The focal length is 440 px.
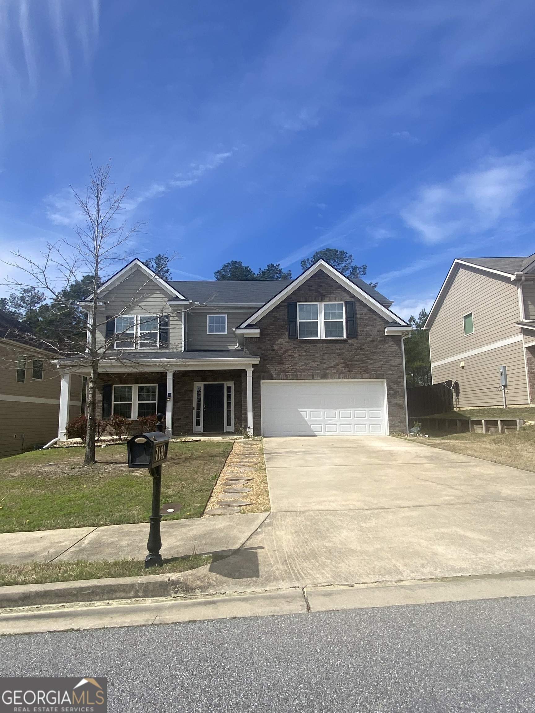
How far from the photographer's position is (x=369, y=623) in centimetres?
327

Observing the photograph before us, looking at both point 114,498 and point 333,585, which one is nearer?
point 333,585

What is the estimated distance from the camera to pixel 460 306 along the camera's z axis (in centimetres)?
2212

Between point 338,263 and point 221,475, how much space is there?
148 ft

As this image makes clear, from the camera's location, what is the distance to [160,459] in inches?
173

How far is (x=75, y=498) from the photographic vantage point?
7301 mm

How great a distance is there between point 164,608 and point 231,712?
143 cm

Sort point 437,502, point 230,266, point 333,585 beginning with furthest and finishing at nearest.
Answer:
point 230,266, point 437,502, point 333,585

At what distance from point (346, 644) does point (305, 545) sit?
188cm

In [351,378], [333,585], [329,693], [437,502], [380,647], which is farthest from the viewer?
[351,378]

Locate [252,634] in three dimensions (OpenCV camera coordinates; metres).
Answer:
(-0.11, 1.97, 3.15)

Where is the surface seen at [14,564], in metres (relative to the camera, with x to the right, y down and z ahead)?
(-2.54, 2.09, 4.46)

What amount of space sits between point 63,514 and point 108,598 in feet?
9.82

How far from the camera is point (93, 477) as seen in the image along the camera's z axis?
908cm

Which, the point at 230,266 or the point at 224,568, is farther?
the point at 230,266

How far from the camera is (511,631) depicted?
310 cm

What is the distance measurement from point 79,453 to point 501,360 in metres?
16.2

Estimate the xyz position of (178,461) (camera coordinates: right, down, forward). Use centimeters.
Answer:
(-212, 252, 1062)

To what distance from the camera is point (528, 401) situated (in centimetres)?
1655

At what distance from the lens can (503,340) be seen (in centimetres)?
1816

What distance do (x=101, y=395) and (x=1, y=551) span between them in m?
14.1

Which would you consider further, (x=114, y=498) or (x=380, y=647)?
(x=114, y=498)

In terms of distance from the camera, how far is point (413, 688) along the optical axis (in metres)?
2.51
